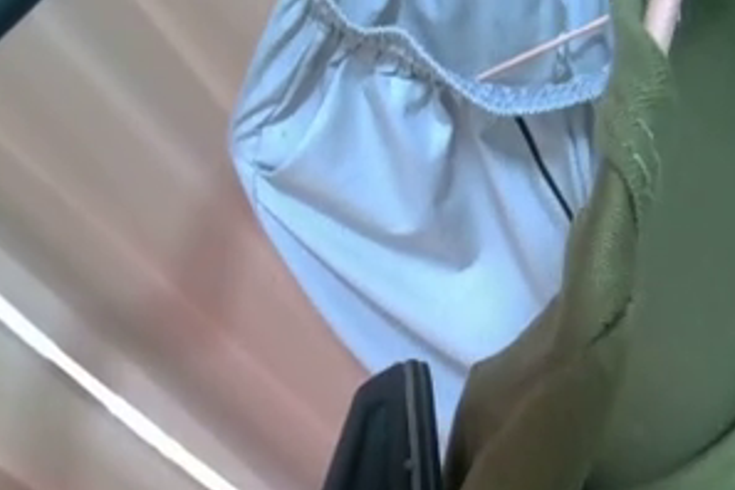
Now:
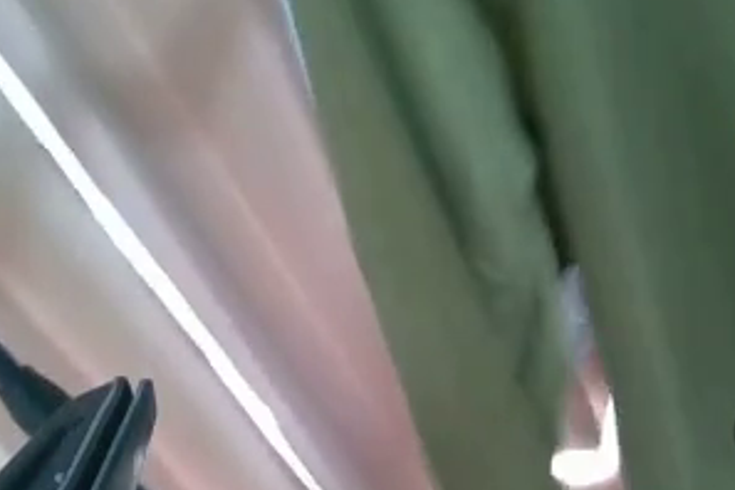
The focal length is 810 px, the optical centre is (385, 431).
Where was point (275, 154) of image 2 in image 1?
[293, 333]
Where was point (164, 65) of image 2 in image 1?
[174, 286]
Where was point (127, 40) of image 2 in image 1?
[136, 275]
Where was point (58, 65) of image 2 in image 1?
[79, 317]
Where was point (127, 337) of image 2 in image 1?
out of view
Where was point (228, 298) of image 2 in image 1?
[279, 474]
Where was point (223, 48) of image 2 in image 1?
[224, 256]
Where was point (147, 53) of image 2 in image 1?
[156, 280]
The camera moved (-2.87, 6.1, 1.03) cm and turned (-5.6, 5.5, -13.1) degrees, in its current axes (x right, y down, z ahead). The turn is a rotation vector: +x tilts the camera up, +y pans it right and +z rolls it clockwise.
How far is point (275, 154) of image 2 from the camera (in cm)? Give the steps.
Match in image 1: (293, 333)
Lens distortion: small
Corrected for the turn = (293, 333) rotated by (5.6, -5.5, 13.1) degrees = (246, 222)
Disparity in y = 222 − 154 = 68 px
Pixels from centre = 222 − 431 = -209 px
Depth = (focal length × move down − pixels from centre × move ahead) ÷ disparity = (810 × 6.1 − (-209) × 1.03) ÷ 68 = (4941 − (-215.27)) ÷ 68 = 5156.27 ÷ 68 = 75.8 cm
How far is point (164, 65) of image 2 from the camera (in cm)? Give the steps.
Match in image 1: (174, 286)
Lens distortion: small
Corrected for the turn = (174, 286) rotated by (5.6, -5.5, 13.1) degrees = (133, 142)
Disparity in y = 142 − 65 = 77 px
Pixels from centre = 142 − 431 = -289 px
Depth = (focal length × move down − pixels from centre × move ahead) ÷ disparity = (810 × 6.1 − (-289) × 1.03) ÷ 77 = (4941 − (-297.67)) ÷ 77 = 5238.67 ÷ 77 = 68.0 cm
